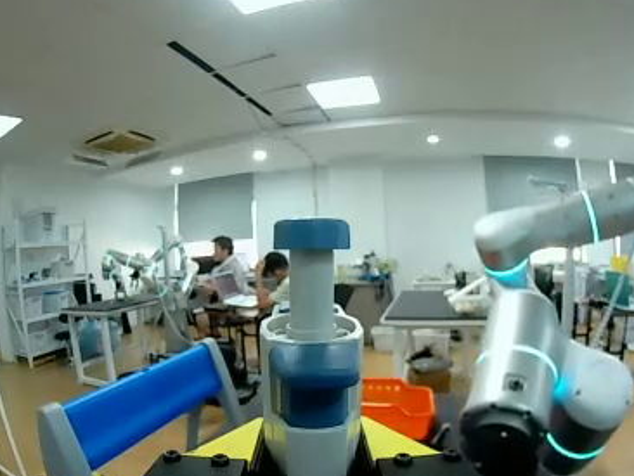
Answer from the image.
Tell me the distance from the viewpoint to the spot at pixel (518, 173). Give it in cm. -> 510.6 cm.
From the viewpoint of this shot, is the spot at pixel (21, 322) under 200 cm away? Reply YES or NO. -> NO.
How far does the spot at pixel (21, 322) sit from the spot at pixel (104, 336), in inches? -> 70.1 in.
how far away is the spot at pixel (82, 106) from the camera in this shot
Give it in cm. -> 274.2 cm.
